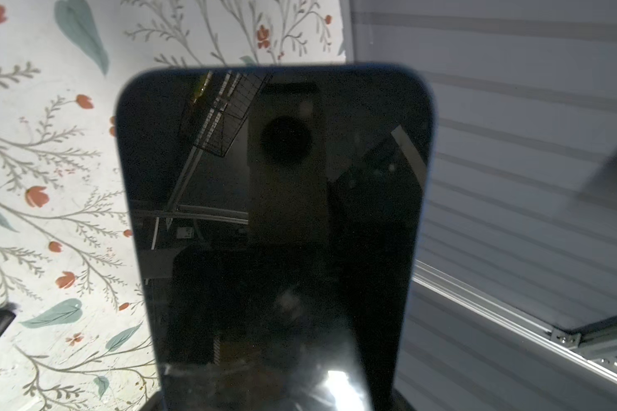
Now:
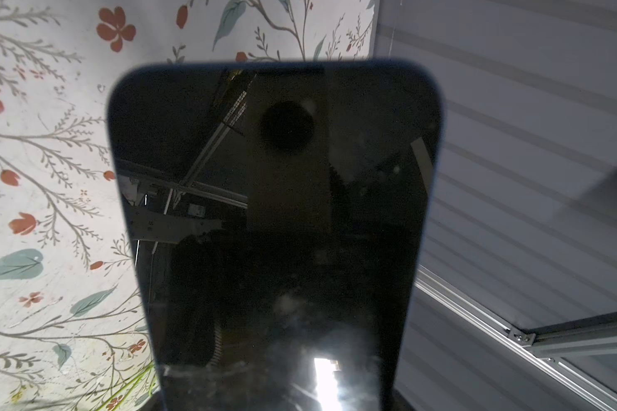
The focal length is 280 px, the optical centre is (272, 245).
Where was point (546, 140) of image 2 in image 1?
[534, 139]
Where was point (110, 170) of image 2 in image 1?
[128, 228]
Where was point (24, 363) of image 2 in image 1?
[72, 394]
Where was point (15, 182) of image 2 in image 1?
[59, 249]
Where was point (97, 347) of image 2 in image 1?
[130, 377]
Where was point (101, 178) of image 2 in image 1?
[121, 236]
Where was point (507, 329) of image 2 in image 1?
[549, 331]
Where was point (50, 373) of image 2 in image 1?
[93, 402]
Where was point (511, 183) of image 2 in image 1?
[512, 183]
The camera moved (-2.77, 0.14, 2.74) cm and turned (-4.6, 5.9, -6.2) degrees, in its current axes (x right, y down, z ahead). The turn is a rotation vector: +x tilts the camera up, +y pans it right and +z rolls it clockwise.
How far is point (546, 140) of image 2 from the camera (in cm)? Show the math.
Same point in image 1: (534, 139)
Lens distortion: small, but non-square pixels can throw off triangulation
Depth by eye ≈ 30.5 cm
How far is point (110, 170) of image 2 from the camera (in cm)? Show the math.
Same point in image 1: (128, 228)
Lens distortion: small
Corrected for the turn = (128, 228) rotated by (4.6, -5.9, 6.2) degrees = (92, 185)
Shift in x = 92 - 110 = -18 px
Pixels from centre = 92 - 272 = -180 px
Depth = (focal length × move right - pixels from centre × move ahead) / shift = (280 × (-2.77) - (-180) × 2.74) / (-18) = (-775.6 - (-493.2)) / (-18) = -282.4 / (-18) = 15.7 cm
